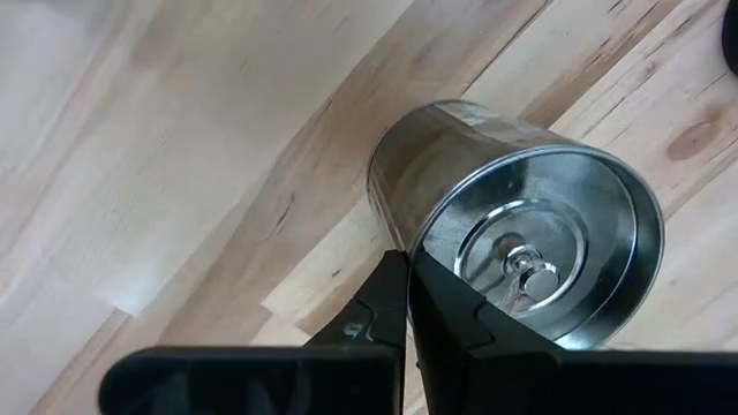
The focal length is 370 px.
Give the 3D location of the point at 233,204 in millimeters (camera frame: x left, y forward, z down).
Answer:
(58, 156, -3)

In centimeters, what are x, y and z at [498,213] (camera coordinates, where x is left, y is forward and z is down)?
(-3.7, 11.0, 0.1)

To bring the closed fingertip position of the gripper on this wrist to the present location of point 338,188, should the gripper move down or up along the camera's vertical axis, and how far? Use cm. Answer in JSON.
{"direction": "up", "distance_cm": 2.9}

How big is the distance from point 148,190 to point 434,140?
0.116 metres

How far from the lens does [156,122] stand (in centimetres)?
13.9

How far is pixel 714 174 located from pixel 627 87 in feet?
0.209

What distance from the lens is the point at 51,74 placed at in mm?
130

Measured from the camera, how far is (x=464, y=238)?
0.112 meters

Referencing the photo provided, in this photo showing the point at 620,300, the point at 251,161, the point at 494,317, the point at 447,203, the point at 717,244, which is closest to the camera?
the point at 494,317

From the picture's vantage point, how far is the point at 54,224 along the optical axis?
6.07 inches

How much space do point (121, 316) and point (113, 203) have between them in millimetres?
61

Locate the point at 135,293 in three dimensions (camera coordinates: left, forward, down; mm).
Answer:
(109, 172, 38)

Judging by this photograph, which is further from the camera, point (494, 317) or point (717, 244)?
point (717, 244)

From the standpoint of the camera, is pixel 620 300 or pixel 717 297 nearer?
pixel 620 300

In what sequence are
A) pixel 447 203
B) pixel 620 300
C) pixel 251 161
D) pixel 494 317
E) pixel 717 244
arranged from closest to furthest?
pixel 494 317, pixel 447 203, pixel 620 300, pixel 251 161, pixel 717 244

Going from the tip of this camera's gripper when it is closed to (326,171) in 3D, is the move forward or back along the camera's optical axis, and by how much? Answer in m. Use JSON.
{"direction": "forward", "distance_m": 0.042}

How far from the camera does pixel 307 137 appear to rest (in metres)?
0.145

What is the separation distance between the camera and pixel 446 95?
0.142 metres

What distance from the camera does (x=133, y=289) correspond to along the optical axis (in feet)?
0.561

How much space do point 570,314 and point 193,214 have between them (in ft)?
0.492

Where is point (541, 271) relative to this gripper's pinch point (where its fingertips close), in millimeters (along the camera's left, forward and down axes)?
(-42, 4, -1)

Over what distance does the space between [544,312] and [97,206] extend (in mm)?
177

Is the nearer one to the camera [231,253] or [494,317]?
[494,317]

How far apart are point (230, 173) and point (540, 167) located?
0.373 feet

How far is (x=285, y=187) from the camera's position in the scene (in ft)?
0.504

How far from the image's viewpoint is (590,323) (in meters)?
0.127

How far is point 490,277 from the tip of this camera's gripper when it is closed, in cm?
2.8
